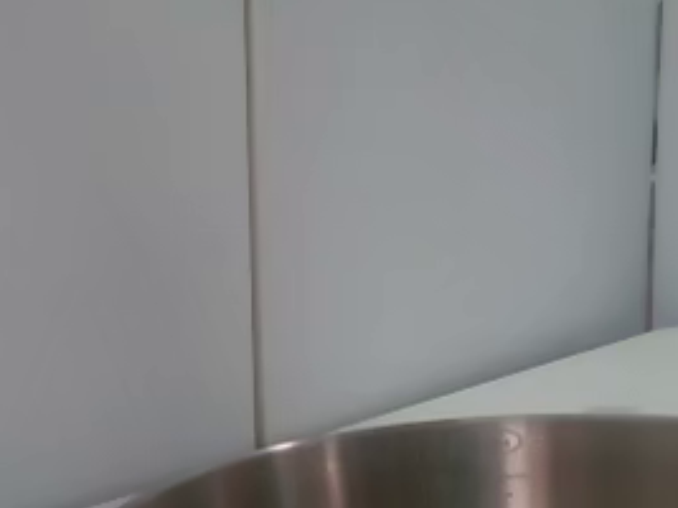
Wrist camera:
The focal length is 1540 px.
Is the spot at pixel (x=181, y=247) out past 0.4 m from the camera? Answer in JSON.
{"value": true}
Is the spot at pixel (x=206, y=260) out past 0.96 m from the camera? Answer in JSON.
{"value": false}
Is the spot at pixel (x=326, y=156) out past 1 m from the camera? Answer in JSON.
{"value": false}
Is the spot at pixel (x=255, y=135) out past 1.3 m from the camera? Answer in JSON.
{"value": false}
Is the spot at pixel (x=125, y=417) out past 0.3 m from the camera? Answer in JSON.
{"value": true}
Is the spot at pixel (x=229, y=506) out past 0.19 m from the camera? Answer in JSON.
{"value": true}
